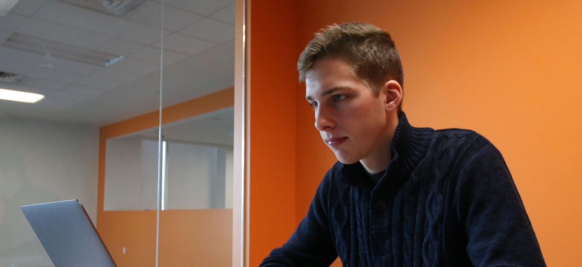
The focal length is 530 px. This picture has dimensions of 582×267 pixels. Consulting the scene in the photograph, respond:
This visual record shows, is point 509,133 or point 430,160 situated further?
point 509,133

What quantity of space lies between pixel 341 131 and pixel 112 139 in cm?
192

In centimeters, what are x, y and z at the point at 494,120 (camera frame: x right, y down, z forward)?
(84, -5, 215)

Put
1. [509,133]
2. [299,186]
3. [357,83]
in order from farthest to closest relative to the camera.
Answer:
[299,186] → [509,133] → [357,83]

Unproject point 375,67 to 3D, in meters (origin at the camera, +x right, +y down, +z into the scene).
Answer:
(0.19, -0.15, 1.16)

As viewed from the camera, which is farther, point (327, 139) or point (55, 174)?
point (55, 174)

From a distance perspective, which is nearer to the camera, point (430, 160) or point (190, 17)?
point (430, 160)

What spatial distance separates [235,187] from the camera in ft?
9.46

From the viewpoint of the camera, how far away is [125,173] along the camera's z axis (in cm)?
278

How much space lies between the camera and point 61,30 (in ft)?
8.36

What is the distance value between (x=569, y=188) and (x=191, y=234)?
1.90 metres

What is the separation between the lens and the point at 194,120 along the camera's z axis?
3.01 metres

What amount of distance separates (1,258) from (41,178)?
39cm

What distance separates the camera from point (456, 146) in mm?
1098

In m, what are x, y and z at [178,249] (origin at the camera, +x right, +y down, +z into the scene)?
(-0.62, 0.64, 2.89)

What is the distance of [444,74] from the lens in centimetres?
236

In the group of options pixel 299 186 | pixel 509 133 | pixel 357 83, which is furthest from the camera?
pixel 299 186

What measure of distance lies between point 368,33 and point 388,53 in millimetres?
65

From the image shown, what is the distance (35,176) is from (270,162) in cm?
118

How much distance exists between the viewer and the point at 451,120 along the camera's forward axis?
2.31m

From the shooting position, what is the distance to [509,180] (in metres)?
0.98

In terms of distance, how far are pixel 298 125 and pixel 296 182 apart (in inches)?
13.1

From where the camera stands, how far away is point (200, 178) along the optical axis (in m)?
2.97
